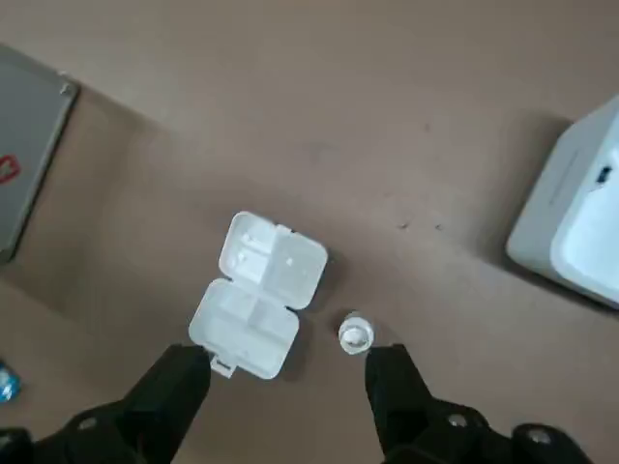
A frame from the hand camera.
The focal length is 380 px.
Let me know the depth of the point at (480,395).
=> I'd say 14.7 in.
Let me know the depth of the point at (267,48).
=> I'd say 16.2 in.
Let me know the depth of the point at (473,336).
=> I'd say 14.7 in.
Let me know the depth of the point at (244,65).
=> I'd say 16.4 in.
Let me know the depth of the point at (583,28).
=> I'd say 13.8 in.
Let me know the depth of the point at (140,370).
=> I'd say 17.6 in.
